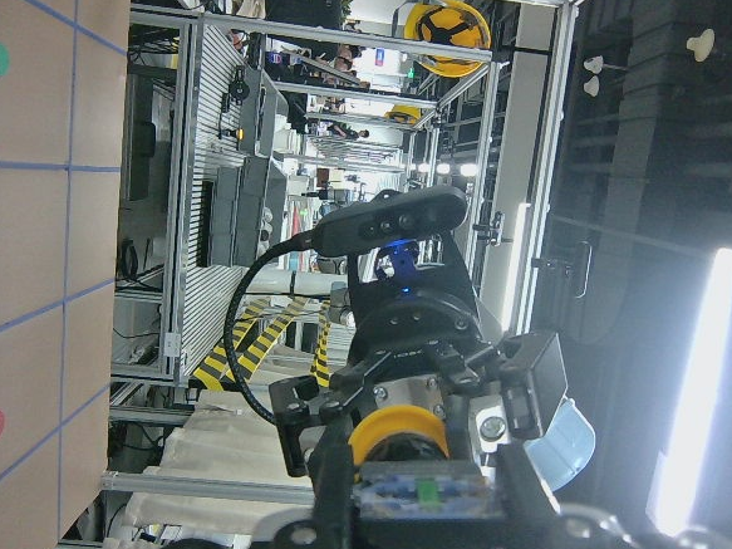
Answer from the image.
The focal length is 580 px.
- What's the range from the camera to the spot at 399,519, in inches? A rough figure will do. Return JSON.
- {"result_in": 5}
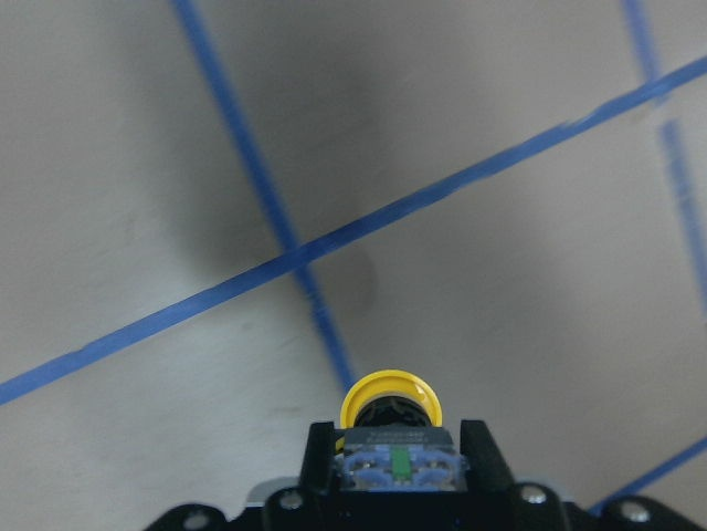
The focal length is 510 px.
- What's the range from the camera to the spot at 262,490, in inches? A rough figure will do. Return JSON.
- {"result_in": 11}
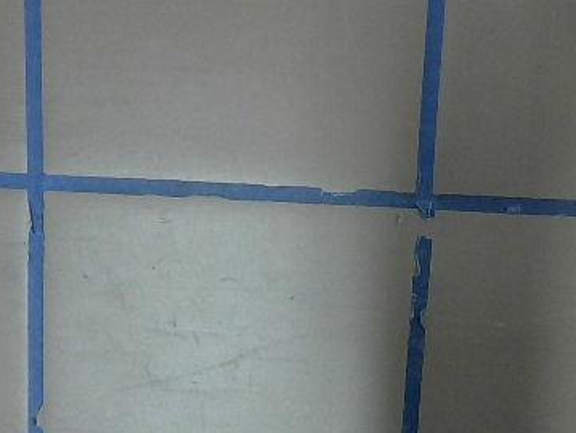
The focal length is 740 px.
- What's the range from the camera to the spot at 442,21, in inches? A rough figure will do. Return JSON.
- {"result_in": 17}
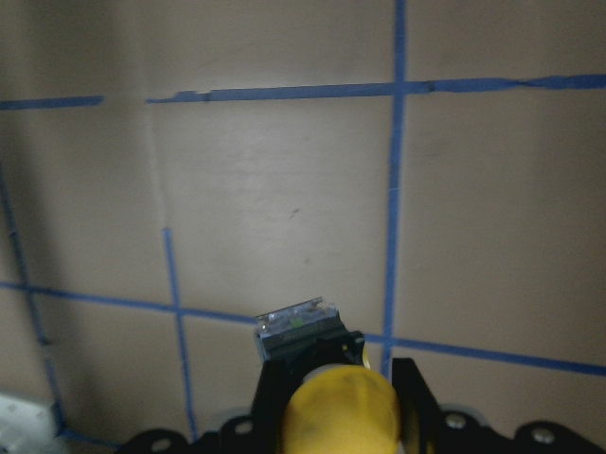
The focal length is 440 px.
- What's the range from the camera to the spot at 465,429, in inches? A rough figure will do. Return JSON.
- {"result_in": 4}
